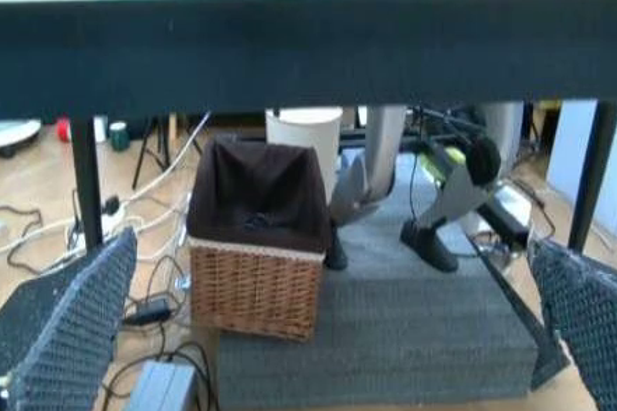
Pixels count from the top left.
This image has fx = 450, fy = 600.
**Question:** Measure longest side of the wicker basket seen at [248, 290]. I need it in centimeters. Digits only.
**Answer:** 29

